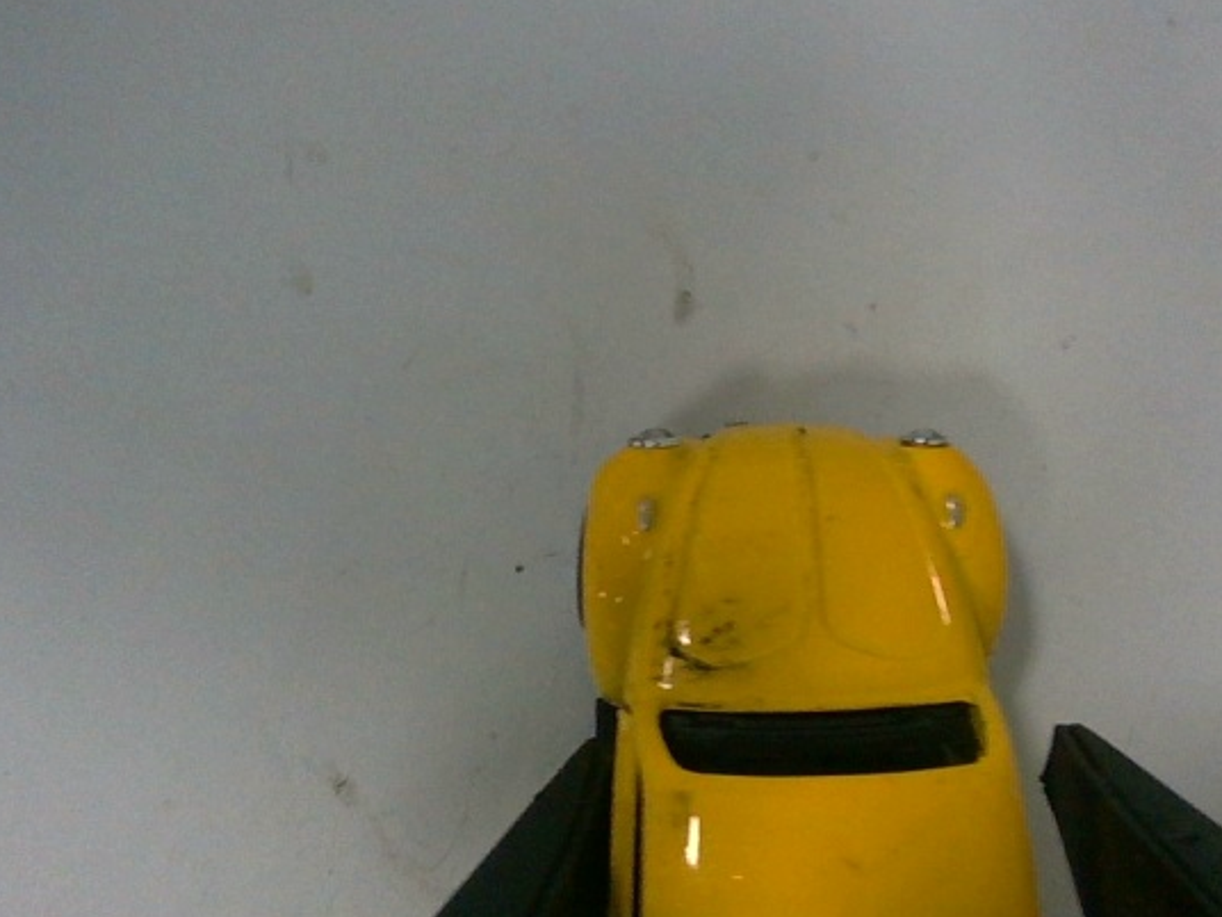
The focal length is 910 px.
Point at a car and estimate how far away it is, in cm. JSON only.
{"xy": [810, 790], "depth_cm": 8.1}
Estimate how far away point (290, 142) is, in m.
0.126
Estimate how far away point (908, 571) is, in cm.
9.2
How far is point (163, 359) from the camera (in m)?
0.117
